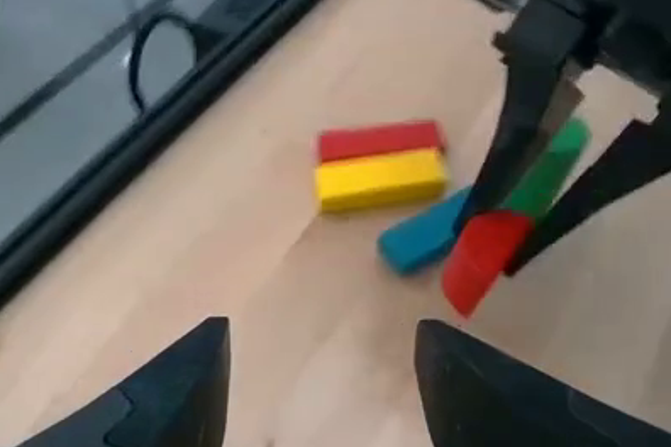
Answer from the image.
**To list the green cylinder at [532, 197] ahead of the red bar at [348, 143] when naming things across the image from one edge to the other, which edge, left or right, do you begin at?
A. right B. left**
A.

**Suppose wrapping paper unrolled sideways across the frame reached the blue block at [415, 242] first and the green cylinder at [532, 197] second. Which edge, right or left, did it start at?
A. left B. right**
A.

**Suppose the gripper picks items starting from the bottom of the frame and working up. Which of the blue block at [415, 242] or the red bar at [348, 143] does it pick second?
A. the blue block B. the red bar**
B.

